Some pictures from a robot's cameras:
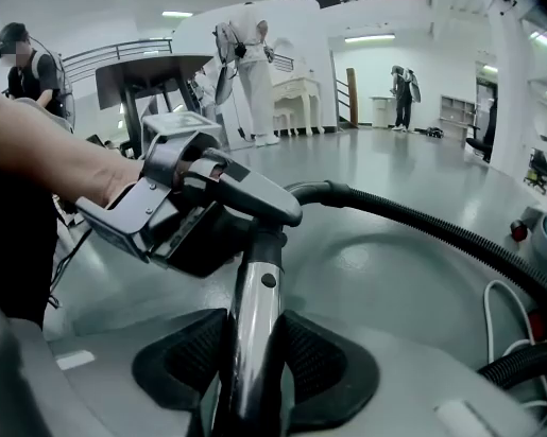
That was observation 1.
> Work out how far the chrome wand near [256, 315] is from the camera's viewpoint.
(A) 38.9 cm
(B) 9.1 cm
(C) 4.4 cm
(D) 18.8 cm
B
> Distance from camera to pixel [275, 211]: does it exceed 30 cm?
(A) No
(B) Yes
A
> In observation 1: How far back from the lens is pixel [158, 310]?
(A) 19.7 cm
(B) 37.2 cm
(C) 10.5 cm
A
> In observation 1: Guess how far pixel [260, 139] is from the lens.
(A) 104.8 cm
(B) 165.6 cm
B
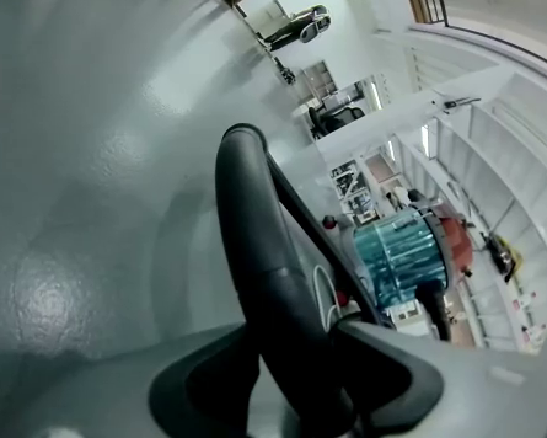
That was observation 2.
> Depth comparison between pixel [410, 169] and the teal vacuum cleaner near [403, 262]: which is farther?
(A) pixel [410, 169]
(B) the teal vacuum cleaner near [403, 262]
A
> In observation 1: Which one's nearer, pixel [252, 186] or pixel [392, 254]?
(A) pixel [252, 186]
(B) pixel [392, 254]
A
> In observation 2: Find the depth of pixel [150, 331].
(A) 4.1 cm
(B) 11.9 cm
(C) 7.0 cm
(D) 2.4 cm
B
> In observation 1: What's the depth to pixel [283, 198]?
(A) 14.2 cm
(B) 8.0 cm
A
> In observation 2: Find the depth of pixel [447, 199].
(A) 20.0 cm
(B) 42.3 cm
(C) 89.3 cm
C
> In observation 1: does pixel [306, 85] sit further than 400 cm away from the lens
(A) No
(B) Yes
A
